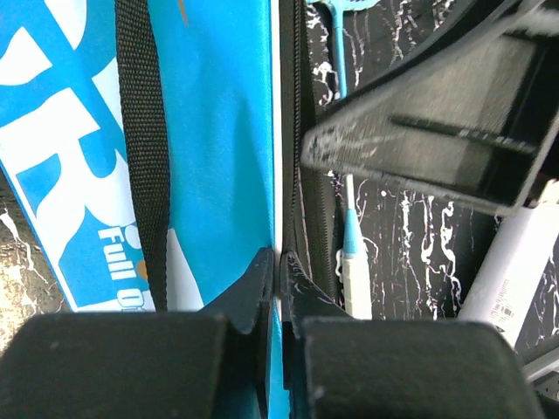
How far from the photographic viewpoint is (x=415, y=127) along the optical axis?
0.12 meters

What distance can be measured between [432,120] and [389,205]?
0.27m

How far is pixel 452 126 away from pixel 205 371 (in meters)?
0.12

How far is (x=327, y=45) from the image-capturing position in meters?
0.35

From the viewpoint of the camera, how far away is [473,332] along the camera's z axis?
0.03 metres

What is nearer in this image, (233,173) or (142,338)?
(142,338)

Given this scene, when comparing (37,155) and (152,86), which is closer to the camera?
(152,86)

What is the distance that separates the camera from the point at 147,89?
0.15 metres

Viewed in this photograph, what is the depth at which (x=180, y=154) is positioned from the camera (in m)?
0.16

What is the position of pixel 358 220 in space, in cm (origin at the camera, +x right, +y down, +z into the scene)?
(8.3, 0.8, 36.3)

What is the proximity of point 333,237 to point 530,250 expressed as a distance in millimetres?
278

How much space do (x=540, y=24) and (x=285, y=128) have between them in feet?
0.28

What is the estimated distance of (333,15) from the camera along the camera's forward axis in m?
0.34

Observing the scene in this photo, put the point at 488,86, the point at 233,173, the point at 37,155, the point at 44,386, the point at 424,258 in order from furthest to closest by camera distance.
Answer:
the point at 424,258
the point at 37,155
the point at 233,173
the point at 488,86
the point at 44,386

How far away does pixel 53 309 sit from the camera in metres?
0.23

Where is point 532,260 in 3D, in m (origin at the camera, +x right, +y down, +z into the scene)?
(0.317, 0.060, 0.425)

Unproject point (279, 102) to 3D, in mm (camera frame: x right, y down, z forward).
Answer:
(0, -42, 129)

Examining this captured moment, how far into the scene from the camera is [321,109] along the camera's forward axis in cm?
34.0

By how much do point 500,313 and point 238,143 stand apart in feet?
1.32

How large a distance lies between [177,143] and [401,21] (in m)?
0.37

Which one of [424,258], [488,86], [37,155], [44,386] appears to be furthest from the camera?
[424,258]

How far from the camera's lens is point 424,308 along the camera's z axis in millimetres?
412

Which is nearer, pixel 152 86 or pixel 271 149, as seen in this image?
pixel 271 149
